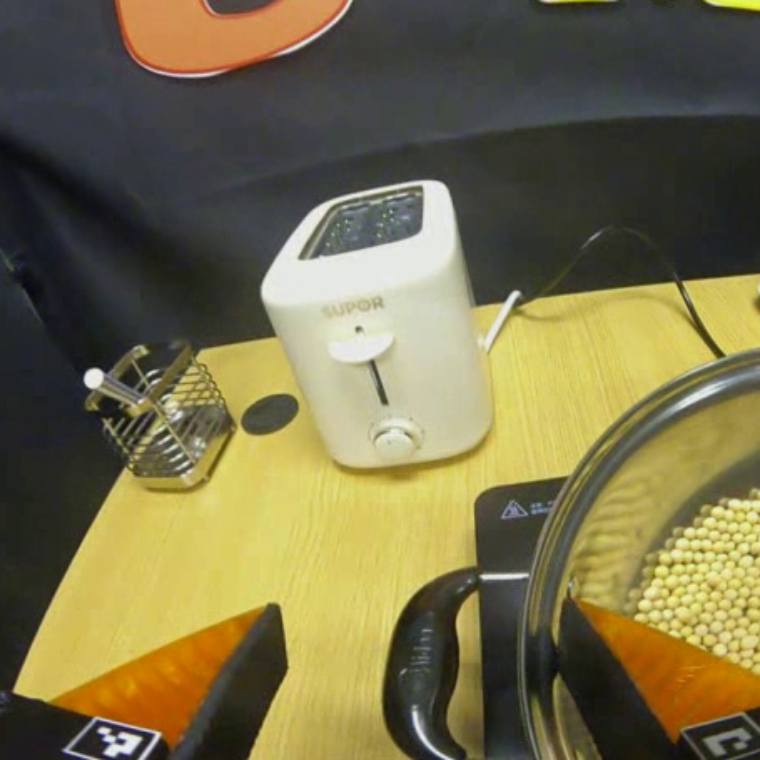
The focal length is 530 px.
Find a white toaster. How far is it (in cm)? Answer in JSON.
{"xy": [363, 279], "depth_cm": 27.5}
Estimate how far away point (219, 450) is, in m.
0.409
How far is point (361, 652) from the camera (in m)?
0.248
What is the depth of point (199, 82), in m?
0.427
